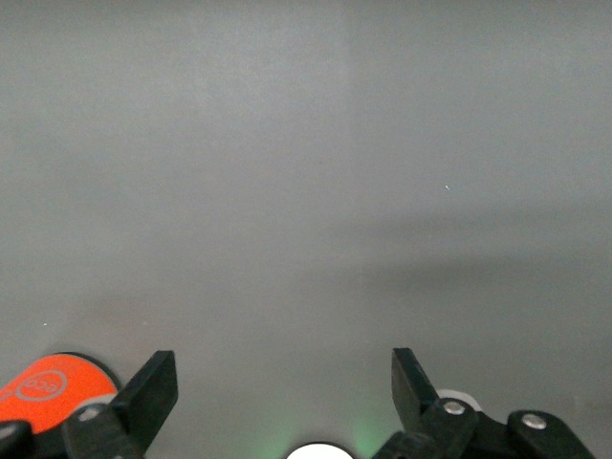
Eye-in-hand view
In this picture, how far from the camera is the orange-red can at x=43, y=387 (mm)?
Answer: 580 millimetres
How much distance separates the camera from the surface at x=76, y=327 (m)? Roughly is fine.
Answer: 0.65 metres
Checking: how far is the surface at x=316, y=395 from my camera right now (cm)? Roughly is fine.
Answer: 65 centimetres
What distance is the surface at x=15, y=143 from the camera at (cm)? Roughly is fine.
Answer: 57 centimetres
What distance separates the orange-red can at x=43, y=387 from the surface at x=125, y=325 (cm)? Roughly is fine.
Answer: 14 centimetres
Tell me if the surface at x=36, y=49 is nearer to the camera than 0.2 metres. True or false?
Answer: false
